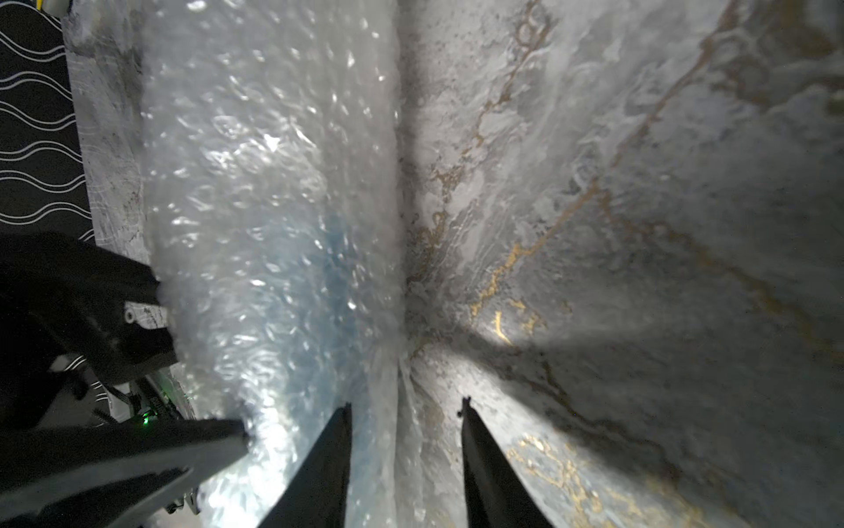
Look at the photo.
Question: Report the depth value at the bubble wrap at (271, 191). (Unit: cm)
Answer: 9.4 cm

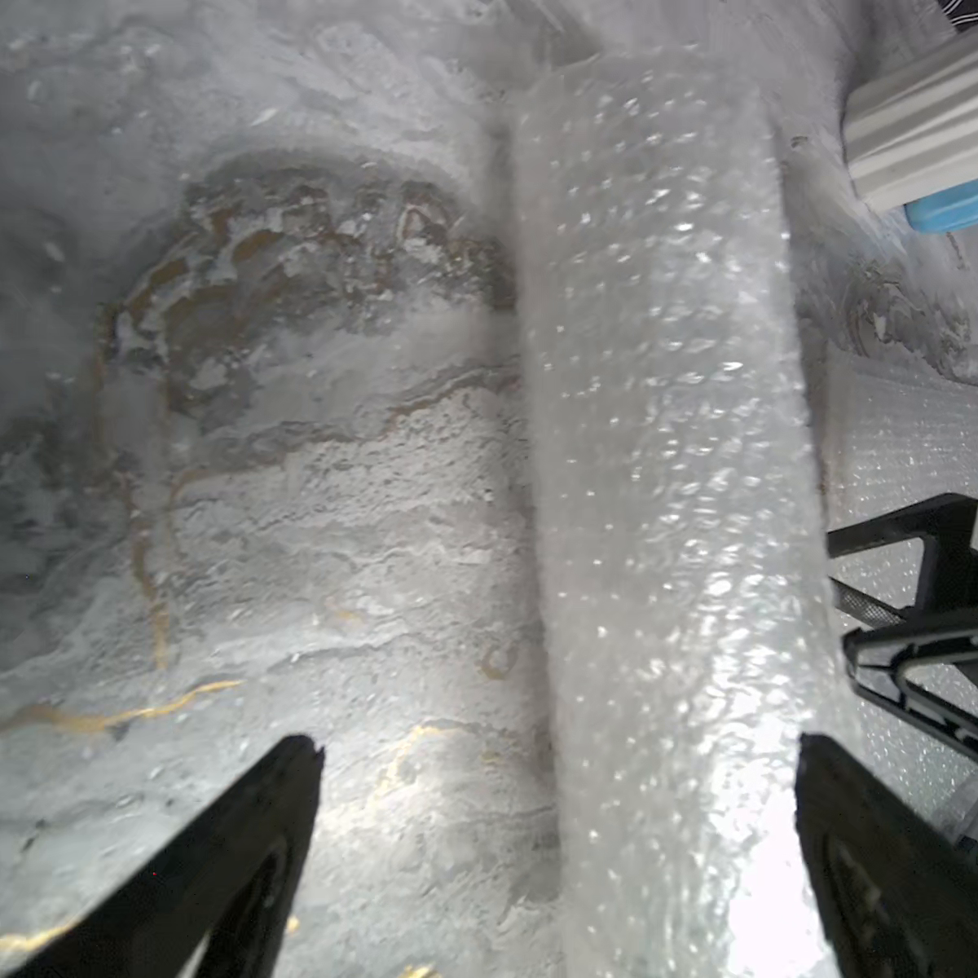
Question: Report the depth value at the bubble-wrap roll at (680, 541). (Unit: cm)
Answer: 14.1 cm

